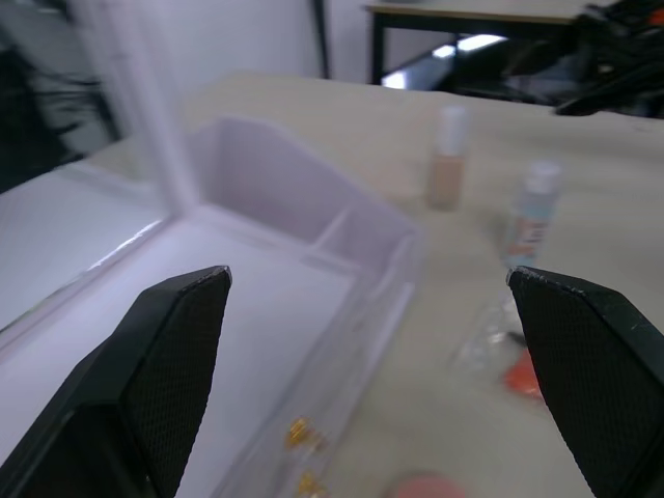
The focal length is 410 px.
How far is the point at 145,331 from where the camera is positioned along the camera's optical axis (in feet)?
0.211

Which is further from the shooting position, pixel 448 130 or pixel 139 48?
pixel 448 130

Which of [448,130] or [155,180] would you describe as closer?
[155,180]

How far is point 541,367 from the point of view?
0.087 metres

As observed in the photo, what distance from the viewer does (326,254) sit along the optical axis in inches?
8.68

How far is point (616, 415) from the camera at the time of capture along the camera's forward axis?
6.4cm

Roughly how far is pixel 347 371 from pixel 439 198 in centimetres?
27.7

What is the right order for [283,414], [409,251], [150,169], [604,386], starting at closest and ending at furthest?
[604,386], [283,414], [150,169], [409,251]

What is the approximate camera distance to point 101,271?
0.717ft

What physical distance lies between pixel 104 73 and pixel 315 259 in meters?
0.143

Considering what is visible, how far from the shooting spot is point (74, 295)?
8.15 inches

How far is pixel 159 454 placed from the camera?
0.062 m

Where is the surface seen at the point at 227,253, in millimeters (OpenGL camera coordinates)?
(-58, -5, -229)

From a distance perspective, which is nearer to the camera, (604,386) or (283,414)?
(604,386)

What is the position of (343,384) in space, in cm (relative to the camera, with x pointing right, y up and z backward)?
(0.7, -7.7, -22.2)

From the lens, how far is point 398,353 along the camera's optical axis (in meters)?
0.313

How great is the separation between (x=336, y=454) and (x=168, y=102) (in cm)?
22.9

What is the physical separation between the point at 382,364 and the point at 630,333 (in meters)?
0.254

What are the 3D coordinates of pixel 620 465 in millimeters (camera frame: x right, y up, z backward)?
(46, -35, -63)

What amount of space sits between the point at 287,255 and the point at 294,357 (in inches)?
2.61

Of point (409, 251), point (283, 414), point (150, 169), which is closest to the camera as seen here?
point (283, 414)

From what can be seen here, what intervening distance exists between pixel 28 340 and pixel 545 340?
0.216 metres

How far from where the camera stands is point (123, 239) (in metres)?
0.232
